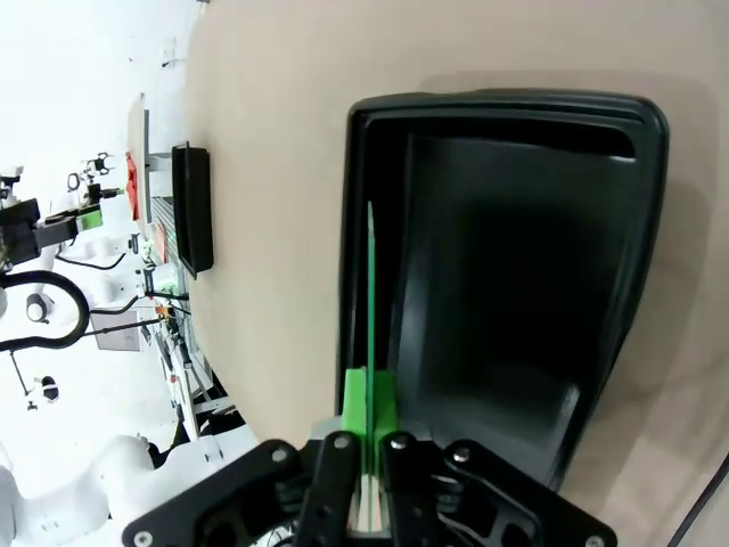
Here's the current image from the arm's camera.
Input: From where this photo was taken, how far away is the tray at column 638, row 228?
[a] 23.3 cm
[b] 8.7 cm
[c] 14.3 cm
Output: b
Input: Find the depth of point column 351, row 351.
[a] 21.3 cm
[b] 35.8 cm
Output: a
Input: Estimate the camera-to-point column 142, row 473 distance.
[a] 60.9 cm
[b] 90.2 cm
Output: a
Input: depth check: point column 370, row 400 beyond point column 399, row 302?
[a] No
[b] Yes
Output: a
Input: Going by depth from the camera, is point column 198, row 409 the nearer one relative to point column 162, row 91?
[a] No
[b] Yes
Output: b
